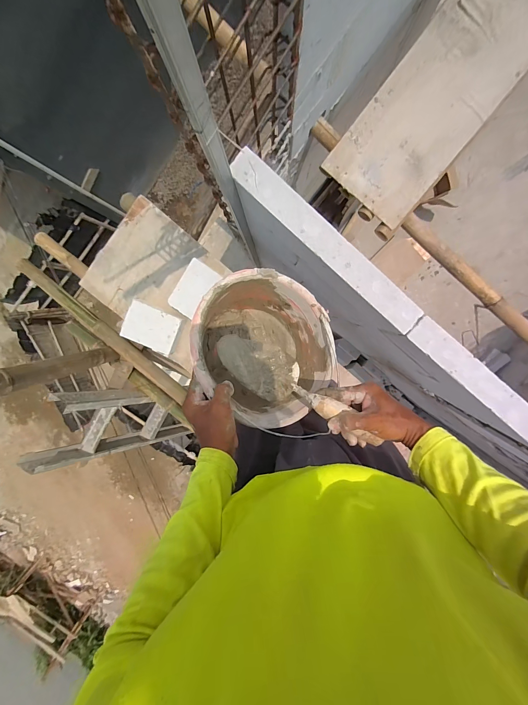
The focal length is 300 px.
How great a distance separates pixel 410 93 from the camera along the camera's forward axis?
45.54 inches

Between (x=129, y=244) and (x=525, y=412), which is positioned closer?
(x=525, y=412)

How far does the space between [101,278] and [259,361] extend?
1.024 meters

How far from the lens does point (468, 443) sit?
2.071m

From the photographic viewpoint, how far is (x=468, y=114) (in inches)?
45.00

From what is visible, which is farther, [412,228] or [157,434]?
[157,434]

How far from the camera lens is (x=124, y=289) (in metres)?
1.194

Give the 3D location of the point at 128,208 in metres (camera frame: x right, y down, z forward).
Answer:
(-0.526, -0.560, 1.162)

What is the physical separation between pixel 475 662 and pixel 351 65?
1.576 metres

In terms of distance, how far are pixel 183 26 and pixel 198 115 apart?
0.391 feet

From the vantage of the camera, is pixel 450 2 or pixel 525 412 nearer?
pixel 525 412

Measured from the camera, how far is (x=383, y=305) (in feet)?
2.462

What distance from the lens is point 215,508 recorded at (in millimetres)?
365

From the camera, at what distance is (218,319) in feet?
1.949

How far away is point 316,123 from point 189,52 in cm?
107.9

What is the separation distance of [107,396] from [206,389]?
1008 mm

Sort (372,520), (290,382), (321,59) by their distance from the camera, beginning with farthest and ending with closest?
(321,59), (290,382), (372,520)

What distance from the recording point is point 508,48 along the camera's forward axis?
1138mm

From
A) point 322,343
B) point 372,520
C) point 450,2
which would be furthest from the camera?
point 450,2

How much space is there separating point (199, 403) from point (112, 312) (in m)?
0.986

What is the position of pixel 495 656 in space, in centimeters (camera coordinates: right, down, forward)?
(11.4, 15.0, 14.7)

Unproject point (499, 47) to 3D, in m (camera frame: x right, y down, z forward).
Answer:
(0.895, -1.156, 1.137)

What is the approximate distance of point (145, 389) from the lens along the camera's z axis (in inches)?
55.75
